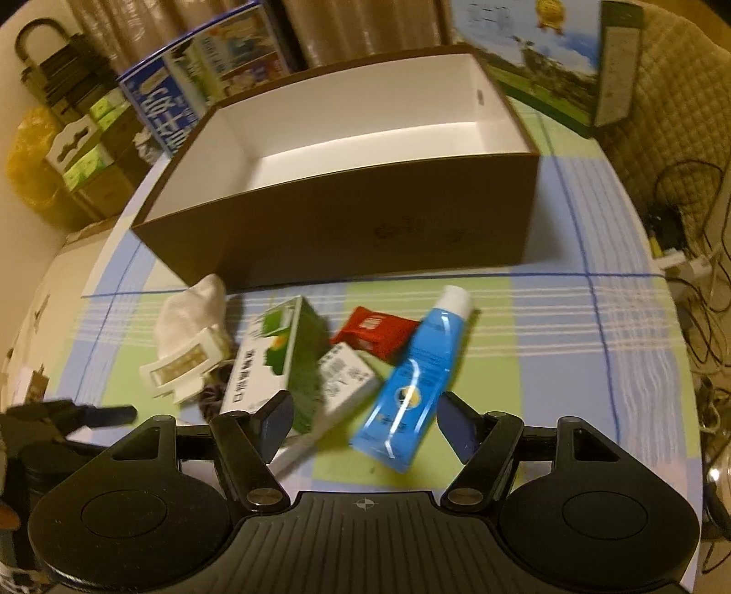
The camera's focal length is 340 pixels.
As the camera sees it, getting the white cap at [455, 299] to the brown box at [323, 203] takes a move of 96 mm to the left, 67 mm up and 20 mm back.
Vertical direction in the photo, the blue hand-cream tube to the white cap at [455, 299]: up.
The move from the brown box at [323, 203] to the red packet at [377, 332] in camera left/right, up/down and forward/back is 38 mm to the right, 91 mm down and 21 mm forward.
